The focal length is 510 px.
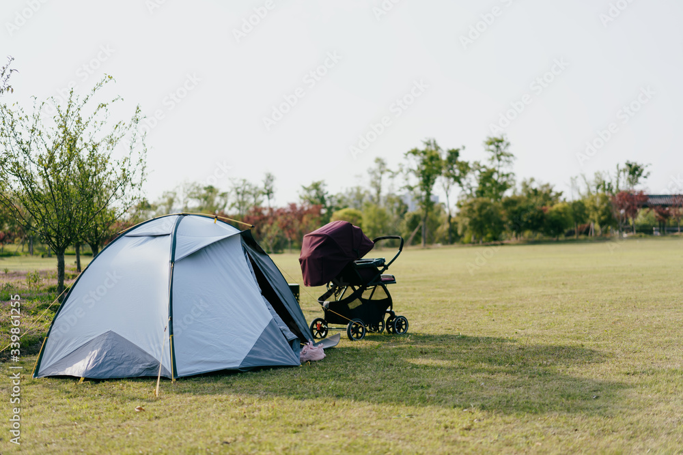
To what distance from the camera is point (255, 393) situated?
17.3 feet

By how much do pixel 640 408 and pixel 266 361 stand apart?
4.03 m

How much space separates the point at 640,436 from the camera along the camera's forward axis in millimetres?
4094

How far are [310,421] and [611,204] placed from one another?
190ft

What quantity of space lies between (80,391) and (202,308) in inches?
61.4

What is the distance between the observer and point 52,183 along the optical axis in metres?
10.0

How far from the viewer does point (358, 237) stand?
27.1 feet

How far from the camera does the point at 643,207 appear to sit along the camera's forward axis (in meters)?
58.3

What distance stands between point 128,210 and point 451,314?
8136 mm

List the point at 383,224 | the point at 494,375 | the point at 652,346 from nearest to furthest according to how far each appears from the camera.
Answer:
the point at 494,375 → the point at 652,346 → the point at 383,224

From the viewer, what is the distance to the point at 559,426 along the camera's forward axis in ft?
14.2

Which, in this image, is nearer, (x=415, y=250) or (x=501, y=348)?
(x=501, y=348)

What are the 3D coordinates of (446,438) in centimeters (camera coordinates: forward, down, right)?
(407, 171, 84)

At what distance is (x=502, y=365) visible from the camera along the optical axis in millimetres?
6375

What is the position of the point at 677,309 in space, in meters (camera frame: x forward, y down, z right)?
(10.16, 1.65, 6.74)

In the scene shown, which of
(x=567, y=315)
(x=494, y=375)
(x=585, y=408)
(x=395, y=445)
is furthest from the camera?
(x=567, y=315)

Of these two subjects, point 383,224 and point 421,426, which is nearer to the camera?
point 421,426

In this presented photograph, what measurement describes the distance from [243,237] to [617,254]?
95.2 ft

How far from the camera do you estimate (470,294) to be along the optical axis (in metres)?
14.0

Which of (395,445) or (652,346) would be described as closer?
(395,445)

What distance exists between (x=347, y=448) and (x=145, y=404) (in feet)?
7.48

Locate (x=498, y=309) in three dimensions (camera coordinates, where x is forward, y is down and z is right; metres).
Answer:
(11.19, 1.81, 3.47)

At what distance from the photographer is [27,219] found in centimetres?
1063
